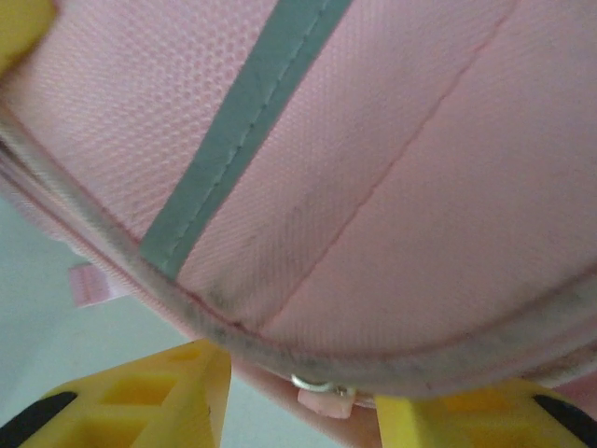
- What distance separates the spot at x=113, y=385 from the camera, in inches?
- 3 inches.
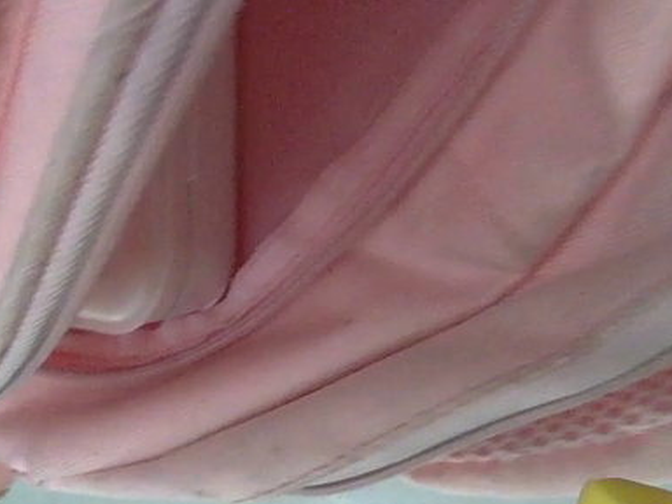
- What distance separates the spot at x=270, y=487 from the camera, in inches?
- 5 inches.
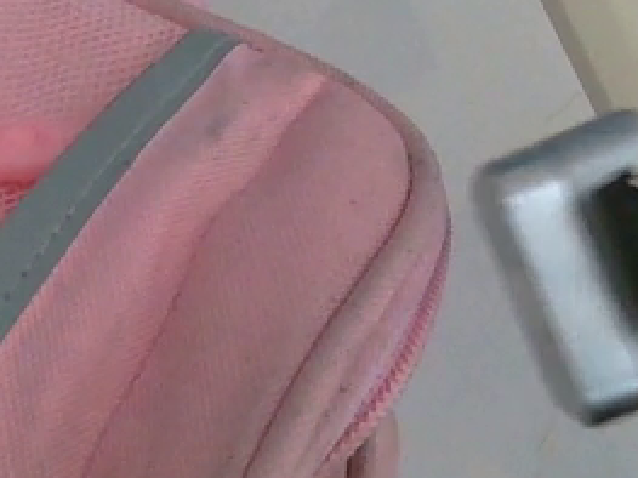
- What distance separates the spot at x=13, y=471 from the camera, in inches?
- 6 inches.
